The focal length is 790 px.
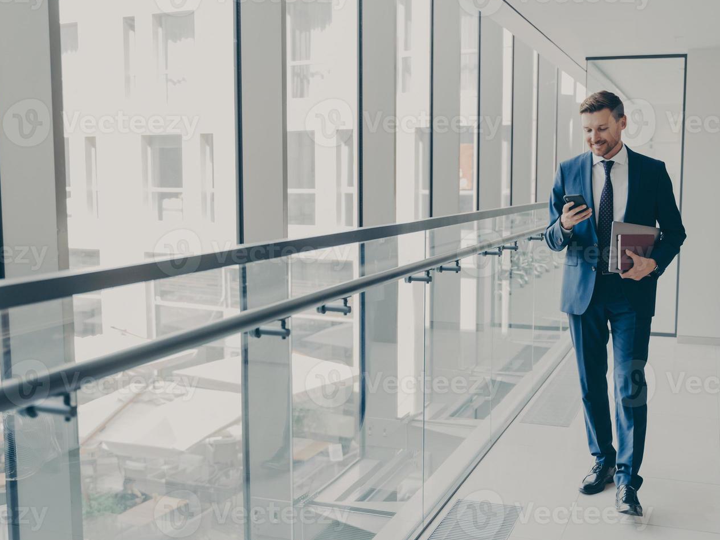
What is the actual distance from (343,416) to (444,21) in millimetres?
4401

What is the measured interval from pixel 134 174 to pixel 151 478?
171cm

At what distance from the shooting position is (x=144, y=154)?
326 centimetres

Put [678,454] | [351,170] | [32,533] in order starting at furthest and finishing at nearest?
1. [351,170]
2. [678,454]
3. [32,533]

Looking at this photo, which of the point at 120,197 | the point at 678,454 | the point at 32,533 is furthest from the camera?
the point at 678,454

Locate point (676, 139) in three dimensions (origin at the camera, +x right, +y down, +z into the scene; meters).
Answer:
(3.10, -1.28, 7.72)

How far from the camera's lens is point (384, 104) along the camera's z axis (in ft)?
16.7

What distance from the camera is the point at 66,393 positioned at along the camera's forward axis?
1290 mm

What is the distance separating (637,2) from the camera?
5552mm

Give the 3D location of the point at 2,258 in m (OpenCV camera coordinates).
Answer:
(-1.01, -0.03, 2.25)

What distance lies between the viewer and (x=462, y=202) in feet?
24.0

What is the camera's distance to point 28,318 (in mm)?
1533

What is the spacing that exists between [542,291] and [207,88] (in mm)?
3685

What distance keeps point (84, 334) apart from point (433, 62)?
4895mm

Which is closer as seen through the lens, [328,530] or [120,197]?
[328,530]

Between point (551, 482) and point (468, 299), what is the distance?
1.13 m

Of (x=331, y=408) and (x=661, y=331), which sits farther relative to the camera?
(x=661, y=331)

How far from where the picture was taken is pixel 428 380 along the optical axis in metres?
3.44

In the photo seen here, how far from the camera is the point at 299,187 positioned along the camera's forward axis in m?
4.49

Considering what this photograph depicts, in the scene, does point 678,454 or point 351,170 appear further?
point 351,170

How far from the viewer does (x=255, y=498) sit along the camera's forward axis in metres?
2.12

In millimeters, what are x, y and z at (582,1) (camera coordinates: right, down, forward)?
(1563, -1887, 5545)

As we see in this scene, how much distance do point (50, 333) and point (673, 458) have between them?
3.55 m
